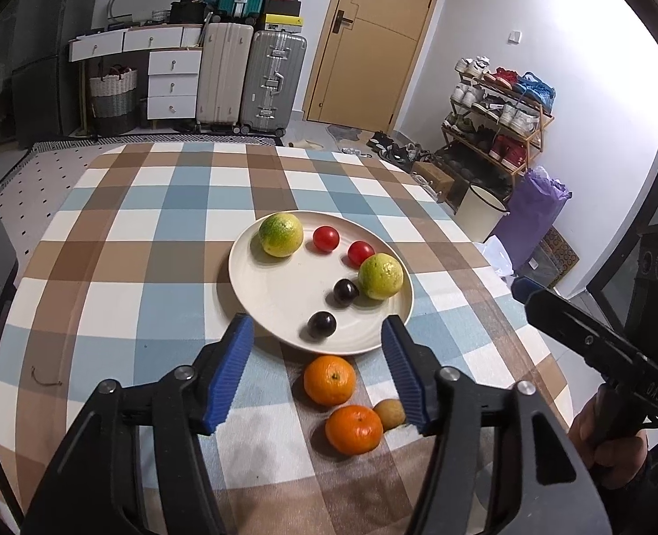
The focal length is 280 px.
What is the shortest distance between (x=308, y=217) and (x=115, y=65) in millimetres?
2095

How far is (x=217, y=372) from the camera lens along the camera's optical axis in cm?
7.5

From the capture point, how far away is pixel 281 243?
0.914ft

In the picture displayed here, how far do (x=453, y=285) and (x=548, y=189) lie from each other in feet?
3.804

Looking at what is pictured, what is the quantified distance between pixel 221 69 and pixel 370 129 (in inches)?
62.64

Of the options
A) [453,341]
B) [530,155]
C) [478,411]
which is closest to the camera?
[478,411]

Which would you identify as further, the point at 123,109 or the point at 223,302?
the point at 123,109

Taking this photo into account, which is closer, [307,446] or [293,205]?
[307,446]

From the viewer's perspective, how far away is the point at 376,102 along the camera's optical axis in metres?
2.227

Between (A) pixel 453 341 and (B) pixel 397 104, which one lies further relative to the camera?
(B) pixel 397 104

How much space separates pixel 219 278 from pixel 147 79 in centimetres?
193.2

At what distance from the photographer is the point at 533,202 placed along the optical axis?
3.506 feet

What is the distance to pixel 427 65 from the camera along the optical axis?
1932 millimetres

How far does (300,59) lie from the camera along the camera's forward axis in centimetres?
136.1

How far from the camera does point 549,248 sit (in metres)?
1.161

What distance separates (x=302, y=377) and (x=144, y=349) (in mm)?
138

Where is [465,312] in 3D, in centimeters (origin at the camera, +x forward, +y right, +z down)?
(33.3, 18.1, 6.3)

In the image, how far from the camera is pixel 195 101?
1.372 m

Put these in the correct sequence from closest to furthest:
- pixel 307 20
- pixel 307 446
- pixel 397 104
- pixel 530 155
pixel 307 446
pixel 530 155
pixel 307 20
pixel 397 104

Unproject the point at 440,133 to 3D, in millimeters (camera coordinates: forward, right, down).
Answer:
(1989, 949, -1102)

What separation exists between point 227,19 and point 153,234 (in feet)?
5.604

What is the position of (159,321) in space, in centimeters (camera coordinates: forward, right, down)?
(21.2, -15.1, 5.2)

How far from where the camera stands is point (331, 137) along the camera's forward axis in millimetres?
1997
